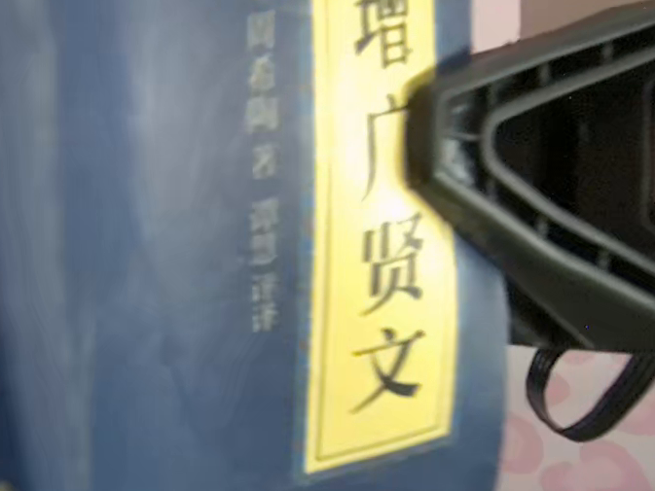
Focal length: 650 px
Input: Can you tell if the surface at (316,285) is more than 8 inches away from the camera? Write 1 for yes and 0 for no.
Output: 0
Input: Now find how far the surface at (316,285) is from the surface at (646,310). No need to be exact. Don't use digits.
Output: Three inches
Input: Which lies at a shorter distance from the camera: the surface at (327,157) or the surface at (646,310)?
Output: The surface at (327,157)
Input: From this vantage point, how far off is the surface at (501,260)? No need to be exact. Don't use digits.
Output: Five inches
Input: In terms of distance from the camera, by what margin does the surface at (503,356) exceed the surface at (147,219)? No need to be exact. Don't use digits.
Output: Two inches
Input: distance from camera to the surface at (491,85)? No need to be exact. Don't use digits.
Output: Five inches
